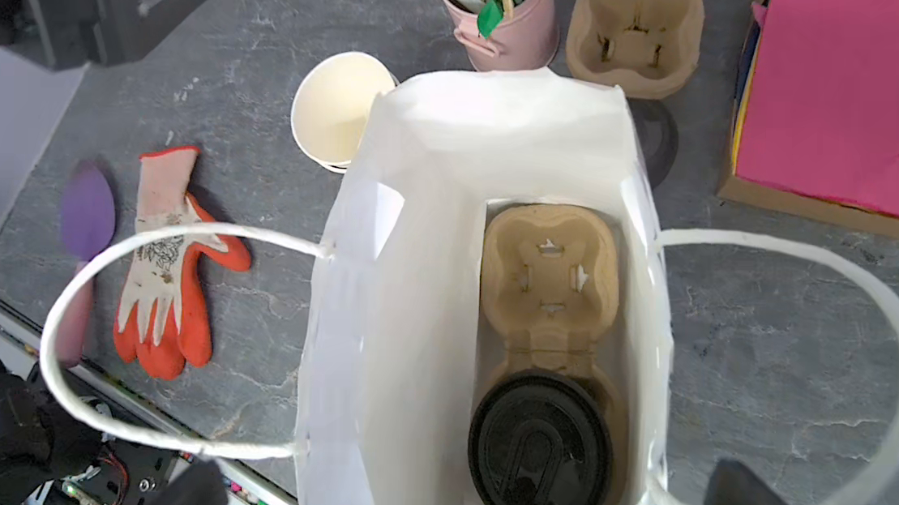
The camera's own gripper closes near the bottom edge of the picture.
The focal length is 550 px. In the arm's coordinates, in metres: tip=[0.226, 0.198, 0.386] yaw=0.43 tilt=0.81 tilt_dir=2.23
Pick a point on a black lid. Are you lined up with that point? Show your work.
Black lid: pixel (538, 447)
Going straight down, the gripper lands at: (559, 412)
Offset right in the picture ≈ -0.013 m
Offset up in the picture ≈ -0.018 m
Picture right, in the arm's axes = (cos(yaw), sin(yaw)) = (cos(0.43), sin(0.43)) = (0.909, 0.417)
Picture up, in the arm's axes = (-sin(yaw), cos(yaw)) = (-0.417, 0.909)
Move = offset right × picture right + offset up × picture up = -0.013 × (0.909, 0.417) + (-0.018) × (-0.417, 0.909) = (-0.004, -0.022) m
New position = tip + move = (0.226, 0.198) + (-0.004, -0.022) = (0.222, 0.176) m
Distance to move = √((-0.004)² + (-0.022)²) = 0.022 m
Lined up (within 0.02 m)? 0.022 ≥ 0.02, so no
